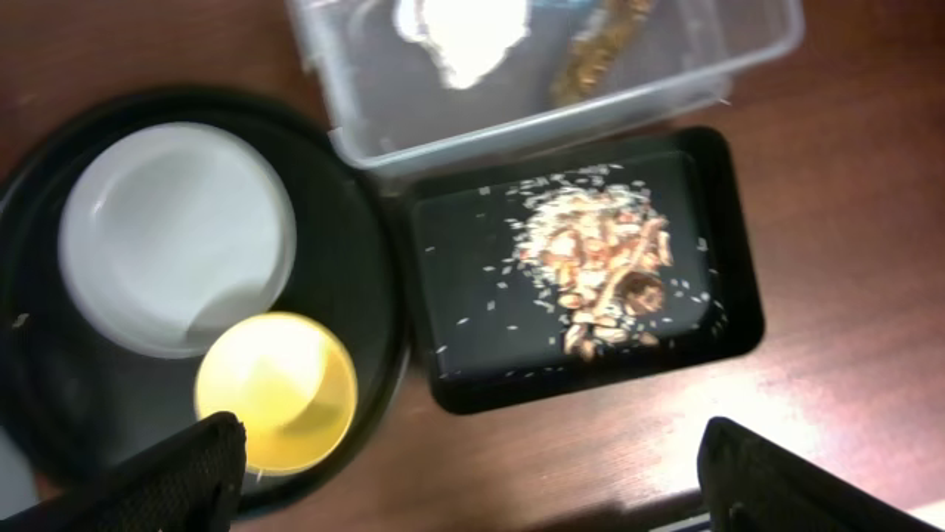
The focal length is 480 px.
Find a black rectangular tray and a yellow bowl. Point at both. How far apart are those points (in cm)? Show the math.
Black rectangular tray: at (490, 327), depth ≈ 41.0 cm
Yellow bowl: at (276, 379), depth ≈ 39.7 cm
Gap across the image ≈ 18.3 cm
Depth gap = 41.0 − 39.7 = 1.3 cm
Straight-line distance = √(gap across the image² + depth gap²) = √(18.3² + 1.3²) = 18.3 cm
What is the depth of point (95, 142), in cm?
40.6
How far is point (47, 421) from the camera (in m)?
0.401
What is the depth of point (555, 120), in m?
0.323
